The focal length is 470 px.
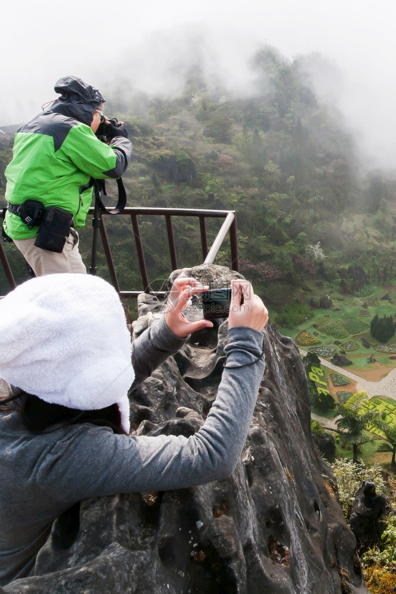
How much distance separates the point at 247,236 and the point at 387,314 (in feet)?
45.2

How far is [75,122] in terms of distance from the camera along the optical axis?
120 inches

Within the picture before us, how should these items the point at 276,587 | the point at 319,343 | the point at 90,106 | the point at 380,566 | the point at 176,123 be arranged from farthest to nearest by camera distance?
the point at 176,123 → the point at 319,343 → the point at 380,566 → the point at 90,106 → the point at 276,587

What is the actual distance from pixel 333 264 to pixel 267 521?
145 ft

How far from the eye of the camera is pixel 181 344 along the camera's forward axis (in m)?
1.77

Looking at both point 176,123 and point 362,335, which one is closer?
point 362,335

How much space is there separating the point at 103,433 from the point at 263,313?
1.98 feet

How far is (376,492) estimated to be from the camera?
269 inches

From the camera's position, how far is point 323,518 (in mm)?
2854

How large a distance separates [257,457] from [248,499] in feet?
0.82

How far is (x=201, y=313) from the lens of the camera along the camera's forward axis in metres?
2.61

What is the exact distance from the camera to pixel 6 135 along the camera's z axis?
37.7 m

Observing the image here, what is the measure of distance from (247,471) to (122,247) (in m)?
34.3

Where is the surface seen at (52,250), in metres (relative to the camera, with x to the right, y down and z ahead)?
(-1.00, -0.31, 3.21)

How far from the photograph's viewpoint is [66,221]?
3.14 metres

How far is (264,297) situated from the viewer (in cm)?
4003

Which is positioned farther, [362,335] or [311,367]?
[362,335]

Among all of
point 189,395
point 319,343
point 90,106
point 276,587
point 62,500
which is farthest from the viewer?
point 319,343

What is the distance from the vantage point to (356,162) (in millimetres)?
59062

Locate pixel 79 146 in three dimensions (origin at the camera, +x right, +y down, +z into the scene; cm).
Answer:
(-76, -98, 304)

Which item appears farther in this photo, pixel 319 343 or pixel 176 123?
pixel 176 123

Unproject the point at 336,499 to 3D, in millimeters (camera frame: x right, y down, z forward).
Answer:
(1163, 1696, 3936)

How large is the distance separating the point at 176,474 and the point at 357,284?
43130mm
